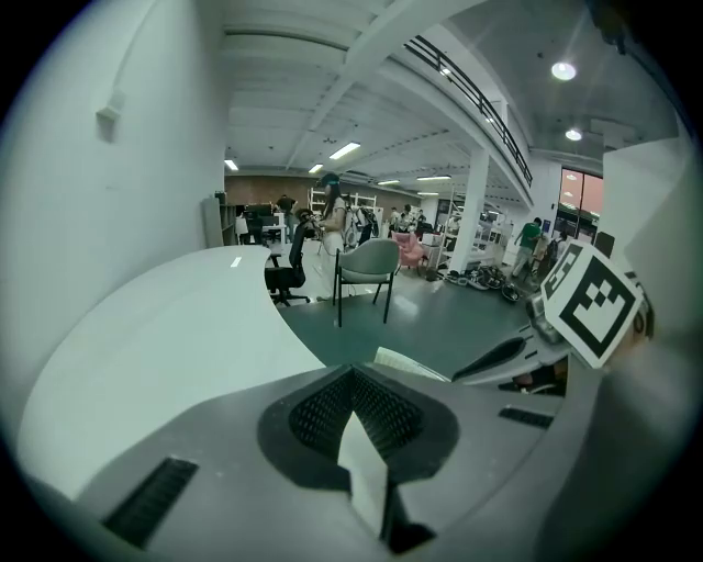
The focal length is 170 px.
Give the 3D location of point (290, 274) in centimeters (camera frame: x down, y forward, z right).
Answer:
(-6.6, 176.0, -65.6)

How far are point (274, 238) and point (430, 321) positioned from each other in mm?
4745

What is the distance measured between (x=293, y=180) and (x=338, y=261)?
509.4 centimetres

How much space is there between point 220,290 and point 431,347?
1.431m

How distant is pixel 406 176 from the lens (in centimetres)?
452.8

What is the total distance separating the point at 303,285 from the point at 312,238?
12.373 ft

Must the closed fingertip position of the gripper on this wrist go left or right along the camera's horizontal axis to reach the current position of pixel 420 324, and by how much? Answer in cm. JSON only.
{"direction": "right", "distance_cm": 67.3}

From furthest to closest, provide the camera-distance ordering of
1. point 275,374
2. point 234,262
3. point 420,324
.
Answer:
point 420,324, point 234,262, point 275,374

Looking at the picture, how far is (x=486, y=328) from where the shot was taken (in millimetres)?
1476

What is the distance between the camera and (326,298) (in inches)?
88.85

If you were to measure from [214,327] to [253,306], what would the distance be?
0.084 m

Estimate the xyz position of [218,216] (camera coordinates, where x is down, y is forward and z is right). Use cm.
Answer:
(-50.5, 105.1, -103.8)

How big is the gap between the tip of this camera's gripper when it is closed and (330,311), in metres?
1.531

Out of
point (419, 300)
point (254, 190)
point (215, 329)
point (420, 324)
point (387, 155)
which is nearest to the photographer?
point (215, 329)

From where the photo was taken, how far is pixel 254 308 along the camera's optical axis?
0.295m

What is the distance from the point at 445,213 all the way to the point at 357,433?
5.981 metres

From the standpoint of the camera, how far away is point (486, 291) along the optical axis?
8.010 ft

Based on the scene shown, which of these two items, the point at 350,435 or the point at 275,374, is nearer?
the point at 350,435

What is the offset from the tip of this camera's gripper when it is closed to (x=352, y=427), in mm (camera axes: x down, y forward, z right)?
(94, 25, -6)

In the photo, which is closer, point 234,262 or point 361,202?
point 234,262

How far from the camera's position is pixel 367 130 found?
2.462m

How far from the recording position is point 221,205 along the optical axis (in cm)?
112.0

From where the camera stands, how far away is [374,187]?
4813mm

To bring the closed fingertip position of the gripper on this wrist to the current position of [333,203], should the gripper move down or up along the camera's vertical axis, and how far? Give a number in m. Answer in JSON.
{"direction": "up", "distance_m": 0.911}

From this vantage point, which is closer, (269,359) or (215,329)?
(269,359)

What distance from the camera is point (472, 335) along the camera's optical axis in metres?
1.385

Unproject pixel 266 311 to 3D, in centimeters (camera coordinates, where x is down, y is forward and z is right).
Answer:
(5.8, 29.3, -16.0)
